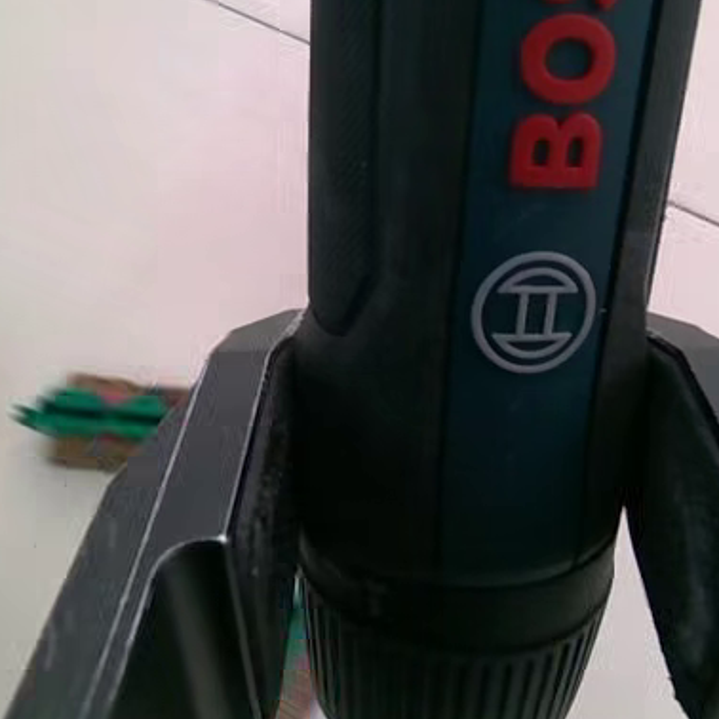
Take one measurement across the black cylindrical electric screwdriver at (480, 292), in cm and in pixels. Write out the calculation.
Real size ≈ 3.2 cm
Endpoints: (311, 285), (645, 300)
Apparent size = √((645 − 311)² + (300 − 285)²) = 334 px
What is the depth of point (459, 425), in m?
0.069
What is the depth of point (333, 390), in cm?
7.2
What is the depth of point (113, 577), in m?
0.056
